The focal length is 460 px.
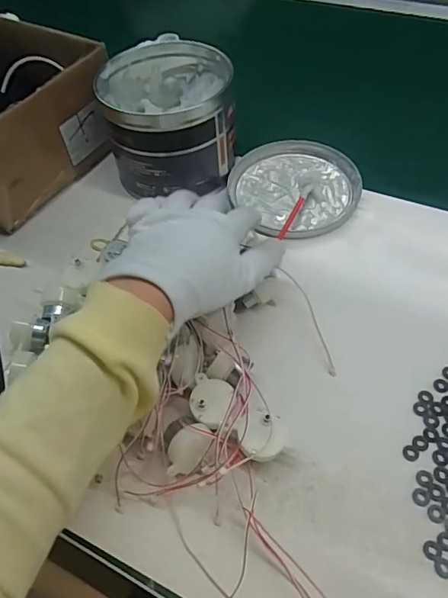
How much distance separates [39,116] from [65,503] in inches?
13.31

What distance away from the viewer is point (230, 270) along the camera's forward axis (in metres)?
0.310

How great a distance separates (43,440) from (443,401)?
0.267m

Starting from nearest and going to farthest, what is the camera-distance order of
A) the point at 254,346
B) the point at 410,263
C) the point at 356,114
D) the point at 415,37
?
the point at 254,346 → the point at 410,263 → the point at 415,37 → the point at 356,114

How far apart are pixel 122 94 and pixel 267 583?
1.497ft

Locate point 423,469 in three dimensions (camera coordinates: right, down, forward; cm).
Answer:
(13.1, 11.2, 30.5)

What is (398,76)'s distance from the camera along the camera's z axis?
2.991ft

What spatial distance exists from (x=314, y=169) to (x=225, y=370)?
0.259m

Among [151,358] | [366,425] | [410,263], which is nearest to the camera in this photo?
[151,358]

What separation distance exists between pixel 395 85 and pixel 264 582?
0.935 m

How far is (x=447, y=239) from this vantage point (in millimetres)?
416

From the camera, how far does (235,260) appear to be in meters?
0.320

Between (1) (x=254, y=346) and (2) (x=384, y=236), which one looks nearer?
(1) (x=254, y=346)

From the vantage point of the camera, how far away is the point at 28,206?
0.458 metres

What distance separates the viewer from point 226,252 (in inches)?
12.48

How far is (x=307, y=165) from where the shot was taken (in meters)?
0.489

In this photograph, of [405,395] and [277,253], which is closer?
[405,395]

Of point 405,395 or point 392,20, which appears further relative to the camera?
point 392,20

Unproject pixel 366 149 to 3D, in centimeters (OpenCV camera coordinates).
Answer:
(31.6, -33.2, 103.1)

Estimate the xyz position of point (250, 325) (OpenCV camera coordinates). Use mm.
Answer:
(21, 21, 375)

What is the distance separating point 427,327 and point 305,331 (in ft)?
0.311

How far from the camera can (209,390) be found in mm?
324

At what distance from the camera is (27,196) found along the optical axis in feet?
1.479
